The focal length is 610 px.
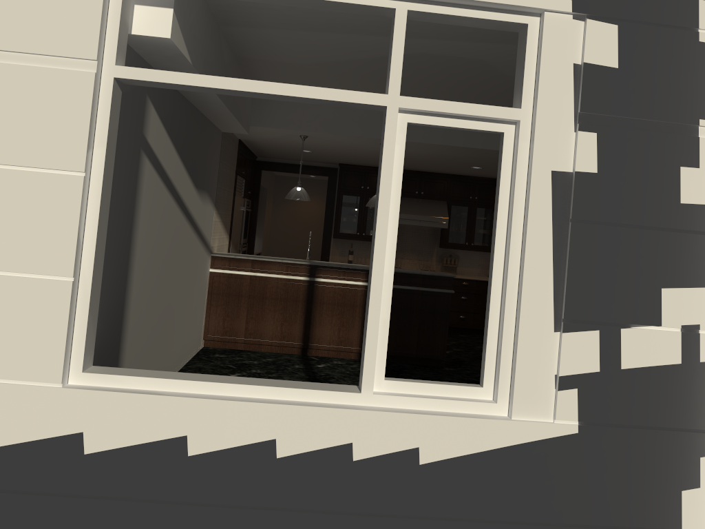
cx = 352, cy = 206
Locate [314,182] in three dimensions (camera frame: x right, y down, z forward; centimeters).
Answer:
(-86, -57, 1394)

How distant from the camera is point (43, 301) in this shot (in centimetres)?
305

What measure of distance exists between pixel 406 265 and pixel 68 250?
25.5ft

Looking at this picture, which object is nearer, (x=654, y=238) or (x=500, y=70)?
(x=654, y=238)

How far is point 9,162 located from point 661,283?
11.4ft

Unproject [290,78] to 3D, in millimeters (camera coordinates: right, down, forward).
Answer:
(-635, -1321, 6269)

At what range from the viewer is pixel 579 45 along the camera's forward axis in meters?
3.31

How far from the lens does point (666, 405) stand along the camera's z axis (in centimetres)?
327

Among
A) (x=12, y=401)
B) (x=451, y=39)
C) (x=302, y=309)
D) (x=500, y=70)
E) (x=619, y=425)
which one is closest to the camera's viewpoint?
(x=12, y=401)

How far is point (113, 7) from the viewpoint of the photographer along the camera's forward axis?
320 cm

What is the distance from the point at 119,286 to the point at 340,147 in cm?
461

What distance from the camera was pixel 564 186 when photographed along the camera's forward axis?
3.28 metres

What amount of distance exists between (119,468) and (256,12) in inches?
120

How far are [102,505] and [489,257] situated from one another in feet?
27.3

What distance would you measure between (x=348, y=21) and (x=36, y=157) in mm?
2312

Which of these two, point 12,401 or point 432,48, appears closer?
point 12,401

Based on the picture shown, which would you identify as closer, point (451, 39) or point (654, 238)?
point (654, 238)

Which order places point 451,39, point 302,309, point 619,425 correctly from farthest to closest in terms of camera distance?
point 302,309 > point 451,39 > point 619,425

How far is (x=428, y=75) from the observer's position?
5642 mm

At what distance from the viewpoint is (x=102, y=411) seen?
305 cm

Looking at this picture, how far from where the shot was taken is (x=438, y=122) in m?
3.36

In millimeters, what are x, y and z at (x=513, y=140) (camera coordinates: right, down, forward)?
(899, -368, 3384)

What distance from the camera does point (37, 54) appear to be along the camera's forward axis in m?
3.10
